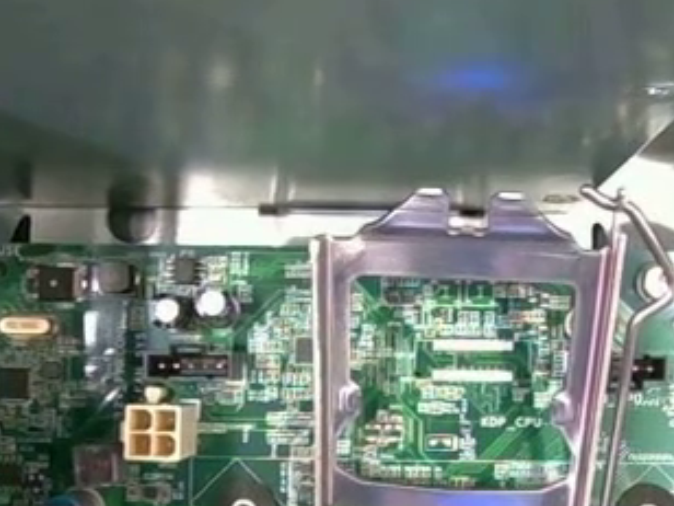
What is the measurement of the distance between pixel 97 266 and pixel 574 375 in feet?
0.29

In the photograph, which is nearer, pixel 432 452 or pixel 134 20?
pixel 134 20

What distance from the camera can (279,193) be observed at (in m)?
0.16

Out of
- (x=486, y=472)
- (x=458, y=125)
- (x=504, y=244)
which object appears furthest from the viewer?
(x=486, y=472)

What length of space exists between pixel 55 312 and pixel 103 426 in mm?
23

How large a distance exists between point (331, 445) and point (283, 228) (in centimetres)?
4.4

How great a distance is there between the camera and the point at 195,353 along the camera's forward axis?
16.2cm

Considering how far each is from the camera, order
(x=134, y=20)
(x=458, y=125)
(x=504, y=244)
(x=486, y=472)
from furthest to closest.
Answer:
(x=486, y=472)
(x=504, y=244)
(x=458, y=125)
(x=134, y=20)

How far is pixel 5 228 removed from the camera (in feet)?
0.58

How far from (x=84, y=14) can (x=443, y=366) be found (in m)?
0.10

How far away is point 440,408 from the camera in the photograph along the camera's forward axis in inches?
6.25

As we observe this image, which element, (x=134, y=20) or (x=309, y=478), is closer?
(x=134, y=20)

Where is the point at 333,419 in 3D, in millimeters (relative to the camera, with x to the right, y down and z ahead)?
(0, 29, 151)

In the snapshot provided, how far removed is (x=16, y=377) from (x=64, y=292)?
0.060 ft

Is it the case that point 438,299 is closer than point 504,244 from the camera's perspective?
No

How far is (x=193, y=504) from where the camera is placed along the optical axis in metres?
0.16

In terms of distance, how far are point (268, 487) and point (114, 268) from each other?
0.05m

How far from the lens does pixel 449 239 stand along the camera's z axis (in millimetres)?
136

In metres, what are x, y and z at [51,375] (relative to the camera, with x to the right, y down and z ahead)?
(-0.053, 0.023, 0.164)

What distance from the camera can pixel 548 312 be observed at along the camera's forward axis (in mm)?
160

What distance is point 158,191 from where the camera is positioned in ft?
0.52

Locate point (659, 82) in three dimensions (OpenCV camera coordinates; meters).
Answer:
(0.035, -0.019, 0.094)

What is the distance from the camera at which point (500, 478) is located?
0.16 metres
